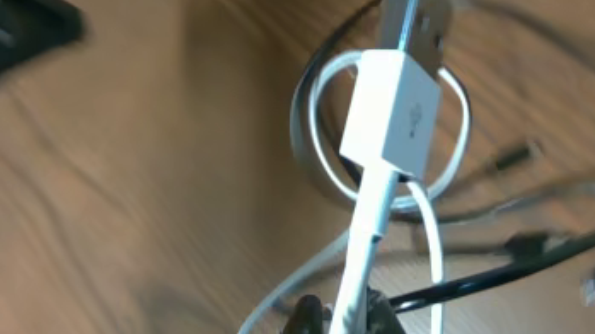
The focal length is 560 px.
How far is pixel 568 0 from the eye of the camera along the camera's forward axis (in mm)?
331

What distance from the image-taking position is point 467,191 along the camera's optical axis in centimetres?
34.2

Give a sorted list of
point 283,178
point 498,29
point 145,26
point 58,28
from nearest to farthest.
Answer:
point 58,28, point 498,29, point 283,178, point 145,26

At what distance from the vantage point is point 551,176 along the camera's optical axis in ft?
1.049

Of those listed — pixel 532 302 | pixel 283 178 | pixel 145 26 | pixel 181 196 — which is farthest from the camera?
pixel 145 26

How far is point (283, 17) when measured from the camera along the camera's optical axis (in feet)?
1.417

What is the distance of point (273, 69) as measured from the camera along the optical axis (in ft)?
1.404

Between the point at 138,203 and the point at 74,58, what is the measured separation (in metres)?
0.174

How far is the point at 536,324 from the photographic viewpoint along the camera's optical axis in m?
0.311

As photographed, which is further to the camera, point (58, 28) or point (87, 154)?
point (87, 154)

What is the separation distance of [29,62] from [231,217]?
0.198 m

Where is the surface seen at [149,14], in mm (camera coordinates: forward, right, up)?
(505, -134, 139)

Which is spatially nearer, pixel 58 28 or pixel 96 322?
pixel 58 28

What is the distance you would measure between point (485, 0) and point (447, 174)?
11.9cm

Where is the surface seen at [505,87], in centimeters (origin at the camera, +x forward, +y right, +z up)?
(34.1, 13.2, 5.0)

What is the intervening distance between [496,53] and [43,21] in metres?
0.263

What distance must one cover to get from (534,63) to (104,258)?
369 mm

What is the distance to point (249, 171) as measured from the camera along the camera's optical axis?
0.422m

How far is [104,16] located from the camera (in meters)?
0.532

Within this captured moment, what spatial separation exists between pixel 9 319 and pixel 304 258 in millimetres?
308

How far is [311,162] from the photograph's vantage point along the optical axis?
0.399m

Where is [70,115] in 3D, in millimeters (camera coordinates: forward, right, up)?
(530, -212, 49)

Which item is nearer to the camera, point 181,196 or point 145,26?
point 181,196
